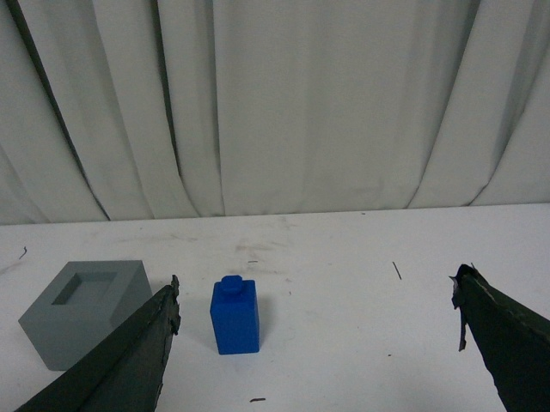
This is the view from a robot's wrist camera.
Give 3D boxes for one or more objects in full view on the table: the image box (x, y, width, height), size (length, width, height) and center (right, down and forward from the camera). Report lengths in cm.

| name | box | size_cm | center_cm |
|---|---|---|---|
| blue block | [211, 275, 49, 79] | [4.6, 3.0, 8.8] | [-4.1, 12.1, 36.5] |

